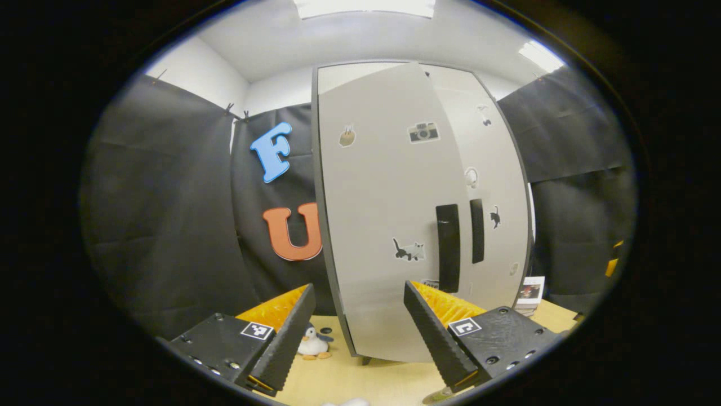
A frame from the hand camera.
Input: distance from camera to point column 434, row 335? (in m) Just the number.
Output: 0.065
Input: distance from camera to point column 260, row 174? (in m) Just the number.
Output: 0.864
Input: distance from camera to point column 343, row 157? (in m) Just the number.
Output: 0.341
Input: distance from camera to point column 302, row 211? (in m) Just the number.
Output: 0.898
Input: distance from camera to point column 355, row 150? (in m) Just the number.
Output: 0.334
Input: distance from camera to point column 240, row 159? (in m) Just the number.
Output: 0.817
